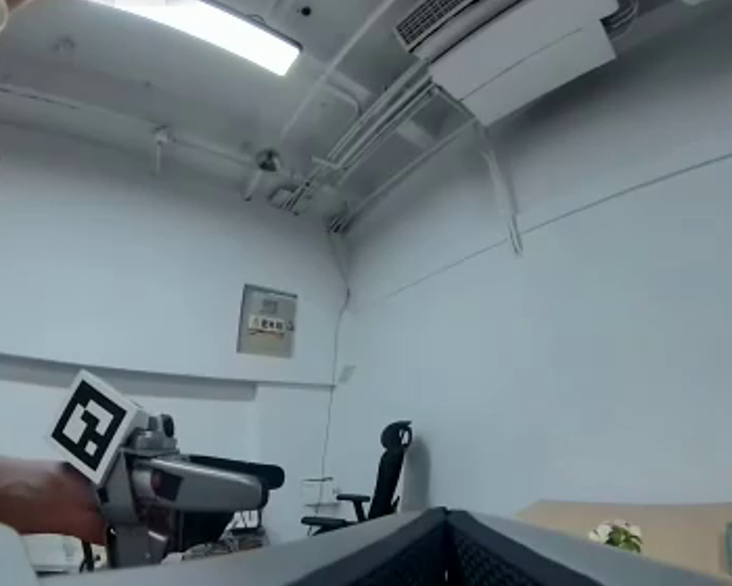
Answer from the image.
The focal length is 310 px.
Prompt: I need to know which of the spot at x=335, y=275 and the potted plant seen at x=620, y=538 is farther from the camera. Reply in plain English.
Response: In this photo, of the spot at x=335, y=275 and the potted plant seen at x=620, y=538, the more distant one is the spot at x=335, y=275.

